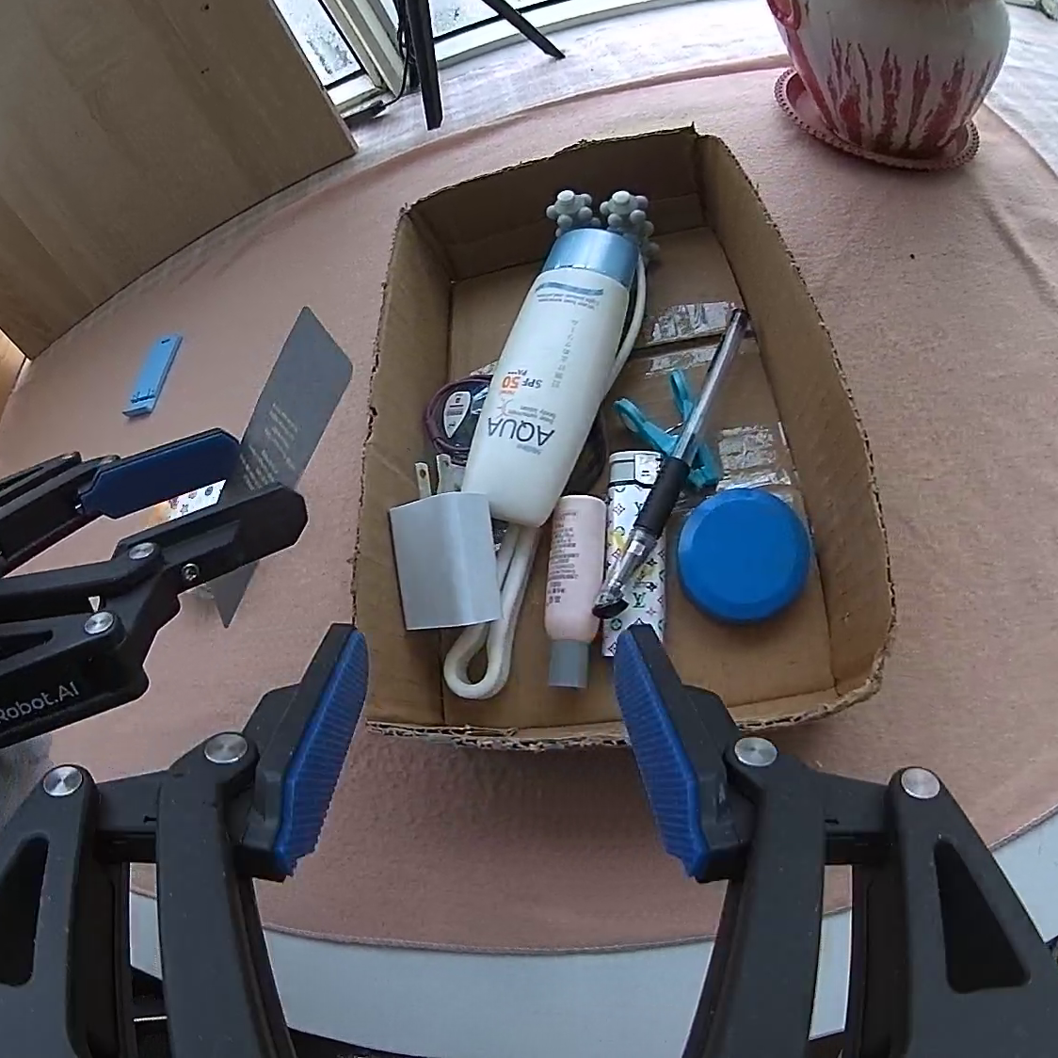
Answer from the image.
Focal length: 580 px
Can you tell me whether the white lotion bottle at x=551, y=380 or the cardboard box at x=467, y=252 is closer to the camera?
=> white lotion bottle
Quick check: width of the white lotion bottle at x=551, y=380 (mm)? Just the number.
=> 47
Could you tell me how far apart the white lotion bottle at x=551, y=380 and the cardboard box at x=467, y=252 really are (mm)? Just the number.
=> 129
